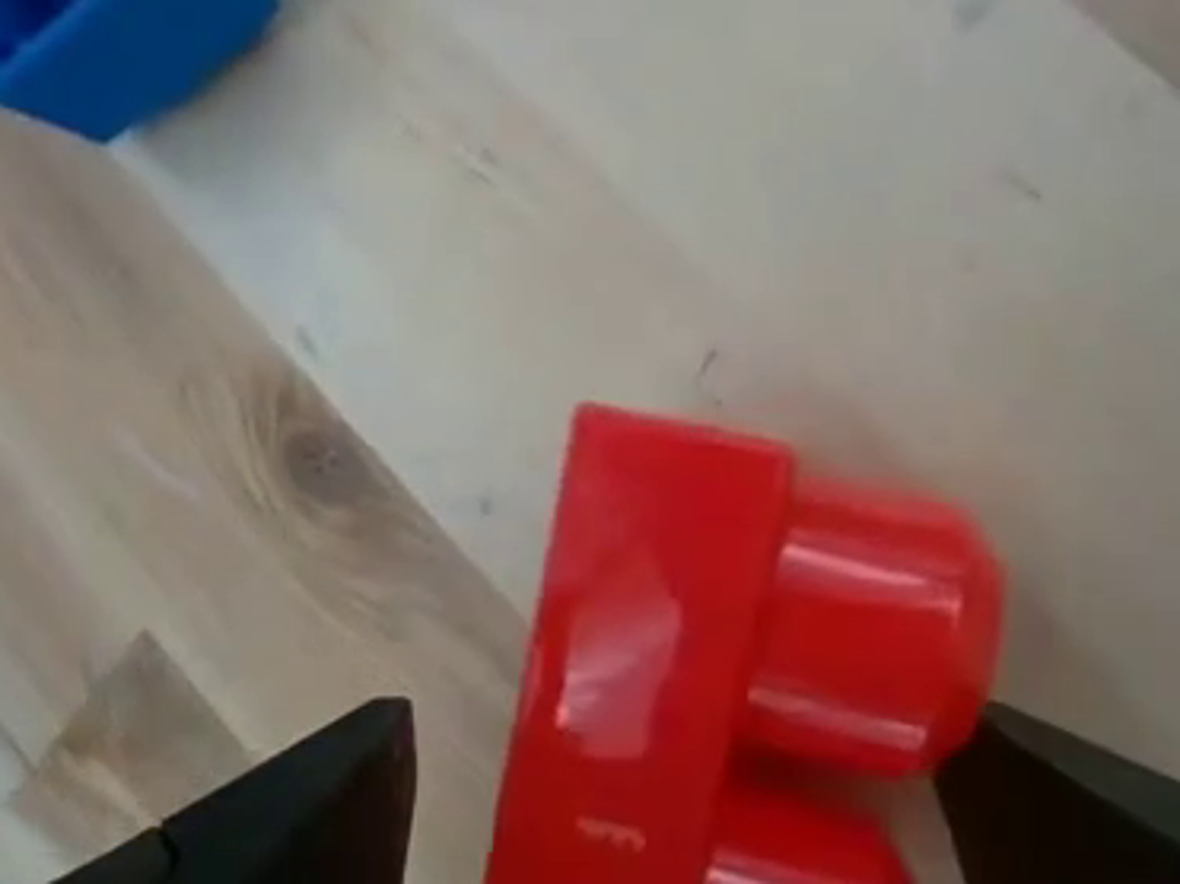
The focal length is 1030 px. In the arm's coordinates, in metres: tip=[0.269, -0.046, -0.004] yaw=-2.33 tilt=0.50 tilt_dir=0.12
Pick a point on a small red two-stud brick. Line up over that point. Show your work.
Small red two-stud brick: at (710, 796)
Going straight down, the gripper lands at: (696, 749)
Offset right in the image ≈ 0.008 m
Offset up in the image ≈ 0.001 m
Image right, in the arm's axes = (cos(yaw), sin(yaw)) = (cos(-2.33), sin(-2.33)) = (-0.688, -0.725)
Image up, in the arm's axes = (-sin(yaw), cos(yaw)) = (0.725, -0.688)
Move = offset right · image right + offset up · image up = 0.008 · (-0.688, -0.725) + 0.001 · (0.725, -0.688) = (-0.005, -0.006) m
Target = tip + move = (0.269, -0.046) + (-0.005, -0.006) = (0.264, -0.052) m
Distance to move = √((-0.005)² + (-0.006)²) = 0.008 m
Lined up to begin with (within 0.02 m)? 0.008 < 0.02, so yes
